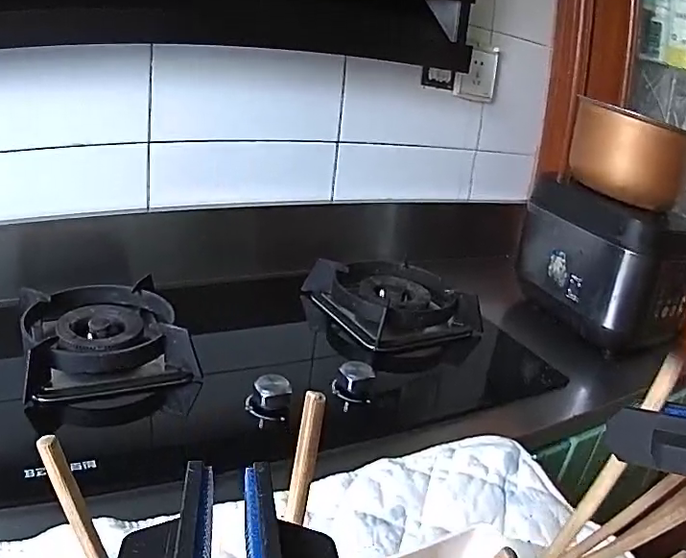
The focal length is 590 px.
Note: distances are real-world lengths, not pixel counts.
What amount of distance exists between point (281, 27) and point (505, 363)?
587mm

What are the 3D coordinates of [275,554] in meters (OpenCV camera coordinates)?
(-0.010, 0.046, 0.092)

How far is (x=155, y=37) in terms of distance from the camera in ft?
2.439

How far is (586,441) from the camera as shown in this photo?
30.26 inches

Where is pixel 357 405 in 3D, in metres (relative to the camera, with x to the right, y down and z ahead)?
(0.019, 0.147, 0.681)

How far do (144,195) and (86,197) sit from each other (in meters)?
0.092

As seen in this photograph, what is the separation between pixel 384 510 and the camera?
490mm

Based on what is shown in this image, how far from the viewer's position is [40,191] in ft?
2.633

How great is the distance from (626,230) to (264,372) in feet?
1.929

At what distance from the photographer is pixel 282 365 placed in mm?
745

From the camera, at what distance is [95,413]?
585 mm

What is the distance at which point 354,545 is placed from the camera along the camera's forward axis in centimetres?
44.5

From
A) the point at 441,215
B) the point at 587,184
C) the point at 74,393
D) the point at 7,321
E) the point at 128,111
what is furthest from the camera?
the point at 441,215

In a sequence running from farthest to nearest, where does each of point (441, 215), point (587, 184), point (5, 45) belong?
point (441, 215) → point (587, 184) → point (5, 45)

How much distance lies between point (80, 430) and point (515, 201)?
1.051 meters

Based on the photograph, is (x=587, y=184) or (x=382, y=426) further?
(x=587, y=184)

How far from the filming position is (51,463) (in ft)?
0.568

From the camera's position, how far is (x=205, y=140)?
2.979 ft

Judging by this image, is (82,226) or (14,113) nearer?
(14,113)

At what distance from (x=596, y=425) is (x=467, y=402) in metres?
0.218

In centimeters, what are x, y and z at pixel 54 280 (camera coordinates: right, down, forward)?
(-44.1, -0.2, 83.5)

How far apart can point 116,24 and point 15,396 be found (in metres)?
0.505
